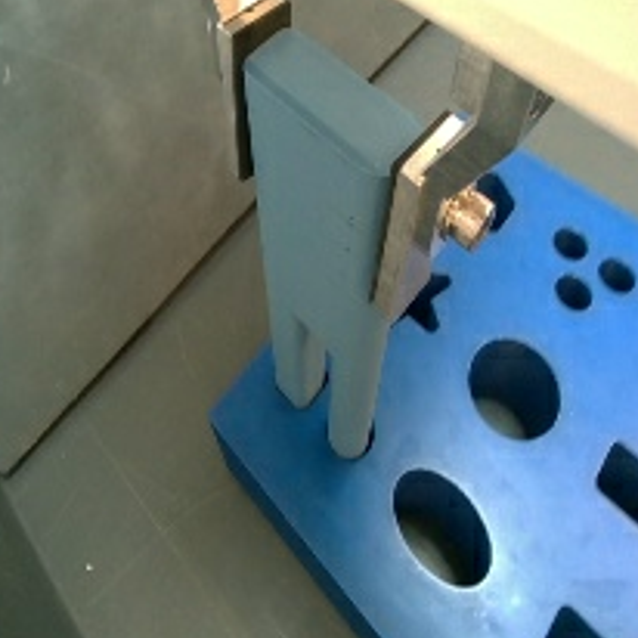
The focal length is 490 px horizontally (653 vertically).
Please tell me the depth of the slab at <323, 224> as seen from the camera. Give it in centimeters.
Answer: about 14.1 cm
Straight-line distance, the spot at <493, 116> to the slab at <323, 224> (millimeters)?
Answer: about 55 mm
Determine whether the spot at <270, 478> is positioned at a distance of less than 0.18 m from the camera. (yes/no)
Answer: no
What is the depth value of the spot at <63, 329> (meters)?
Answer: about 0.296 m
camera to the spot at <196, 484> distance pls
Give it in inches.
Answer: about 11.1 in
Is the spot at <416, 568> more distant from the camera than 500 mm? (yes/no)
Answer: no
